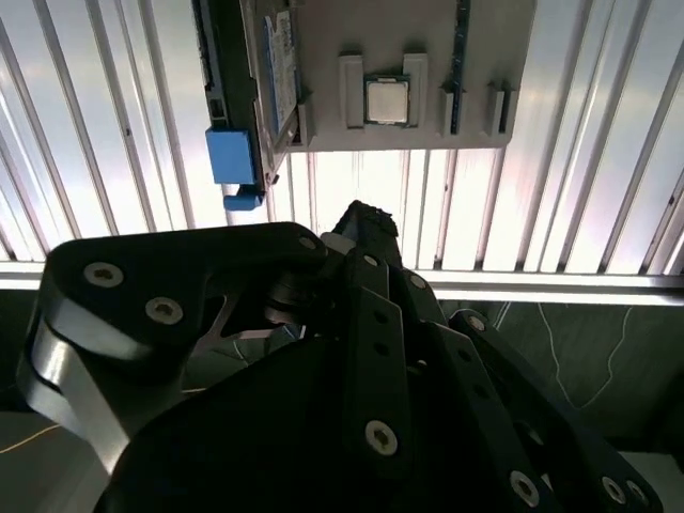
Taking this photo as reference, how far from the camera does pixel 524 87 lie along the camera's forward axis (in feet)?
1.08

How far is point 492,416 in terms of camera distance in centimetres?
7.8

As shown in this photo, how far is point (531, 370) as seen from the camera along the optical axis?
0.351 feet

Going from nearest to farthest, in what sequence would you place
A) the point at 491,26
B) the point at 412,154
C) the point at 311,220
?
the point at 491,26 < the point at 412,154 < the point at 311,220

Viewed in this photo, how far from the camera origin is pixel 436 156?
36.2cm

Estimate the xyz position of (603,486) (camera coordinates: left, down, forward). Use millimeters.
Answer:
(-49, 43, 77)

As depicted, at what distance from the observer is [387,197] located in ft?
1.26

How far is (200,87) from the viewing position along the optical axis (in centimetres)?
34.1

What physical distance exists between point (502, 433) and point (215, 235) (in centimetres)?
7.1

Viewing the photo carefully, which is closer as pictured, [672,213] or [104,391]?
[104,391]

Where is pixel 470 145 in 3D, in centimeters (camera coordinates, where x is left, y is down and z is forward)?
(-10.7, -8.9, 34.7)

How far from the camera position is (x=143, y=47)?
1.074 feet

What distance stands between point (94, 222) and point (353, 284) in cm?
39.6

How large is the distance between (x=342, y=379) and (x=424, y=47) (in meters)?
0.30

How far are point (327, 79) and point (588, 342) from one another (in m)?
1.55

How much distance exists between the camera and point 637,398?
1.63m

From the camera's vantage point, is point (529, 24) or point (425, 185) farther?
point (425, 185)

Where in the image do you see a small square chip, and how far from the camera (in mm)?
(387,102), 323 mm
